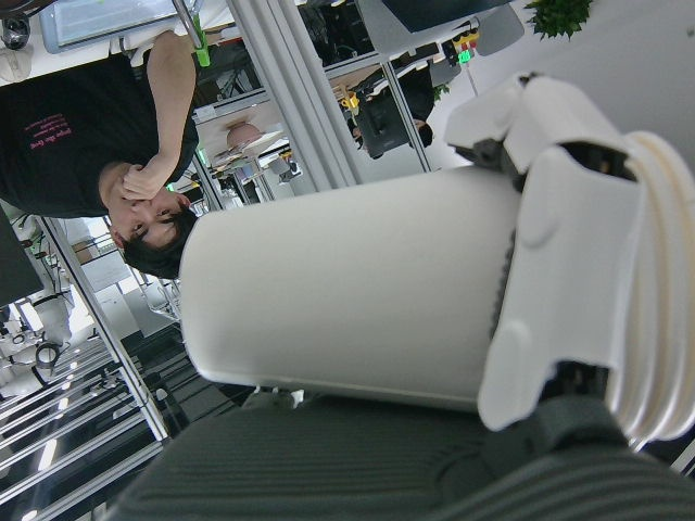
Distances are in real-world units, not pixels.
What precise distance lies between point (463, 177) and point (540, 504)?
0.209ft

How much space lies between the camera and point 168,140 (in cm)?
105.1

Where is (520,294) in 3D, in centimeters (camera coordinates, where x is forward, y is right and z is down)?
(8.3, 2.8, 0.5)

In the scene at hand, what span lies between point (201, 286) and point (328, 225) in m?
0.038

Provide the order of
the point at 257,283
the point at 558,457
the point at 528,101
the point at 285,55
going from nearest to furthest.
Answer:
the point at 558,457 → the point at 528,101 → the point at 257,283 → the point at 285,55

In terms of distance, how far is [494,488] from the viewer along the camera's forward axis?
7.1 centimetres

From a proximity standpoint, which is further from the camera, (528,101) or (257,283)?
(257,283)

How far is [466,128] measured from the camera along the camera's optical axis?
4.32 inches

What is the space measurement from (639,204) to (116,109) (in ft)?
4.389

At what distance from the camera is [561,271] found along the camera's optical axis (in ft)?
0.255

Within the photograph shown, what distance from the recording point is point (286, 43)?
529 millimetres

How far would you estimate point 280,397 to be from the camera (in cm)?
13.0

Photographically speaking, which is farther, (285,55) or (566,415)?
(285,55)

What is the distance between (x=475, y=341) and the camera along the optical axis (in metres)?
0.099

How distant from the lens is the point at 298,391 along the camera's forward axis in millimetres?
129

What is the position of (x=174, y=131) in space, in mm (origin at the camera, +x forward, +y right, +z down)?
(1056, -366, -278)

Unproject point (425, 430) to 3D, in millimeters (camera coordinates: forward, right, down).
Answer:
(96, 15, 32)

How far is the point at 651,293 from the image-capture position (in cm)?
8.2

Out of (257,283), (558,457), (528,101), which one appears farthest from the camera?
(257,283)

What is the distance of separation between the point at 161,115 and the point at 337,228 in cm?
106.5

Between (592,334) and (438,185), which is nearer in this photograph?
(592,334)

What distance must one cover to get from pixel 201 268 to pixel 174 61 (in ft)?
3.562

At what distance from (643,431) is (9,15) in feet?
2.740
